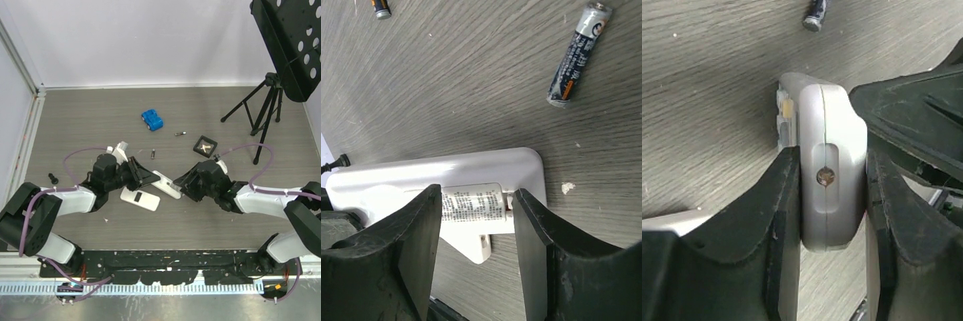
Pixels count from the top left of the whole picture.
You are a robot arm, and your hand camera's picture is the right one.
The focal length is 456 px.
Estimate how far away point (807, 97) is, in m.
0.124
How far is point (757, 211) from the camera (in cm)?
9.3
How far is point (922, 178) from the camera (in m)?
0.253
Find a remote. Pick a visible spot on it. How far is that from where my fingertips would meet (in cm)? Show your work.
Where the fingertips would meet: pixel (829, 160), depth: about 14.9 cm
Remote: pixel (824, 119), depth: about 12.2 cm
Ahead = object depth - fingertip depth = 12.2 - 14.9 = -2.7 cm
Right of the fingertips: about -0.1 cm
Down from the fingertips: about -1.4 cm
Distance = sqrt(ahead^2 + right^2 + down^2) = sqrt((-2.7)^2 + (-0.1)^2 + (-1.4)^2) = 3.0 cm
